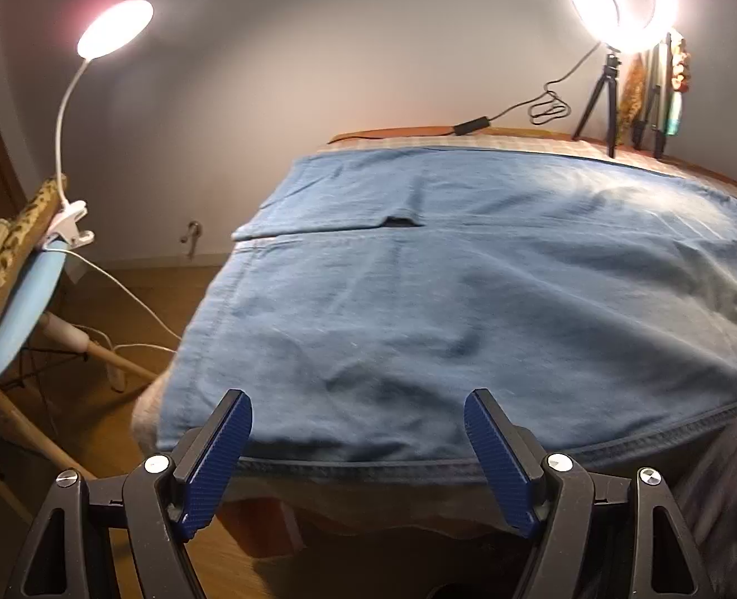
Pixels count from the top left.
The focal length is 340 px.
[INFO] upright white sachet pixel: Not in this picture
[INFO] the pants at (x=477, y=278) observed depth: 24.5 centimetres
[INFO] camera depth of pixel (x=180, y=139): 67.8 centimetres
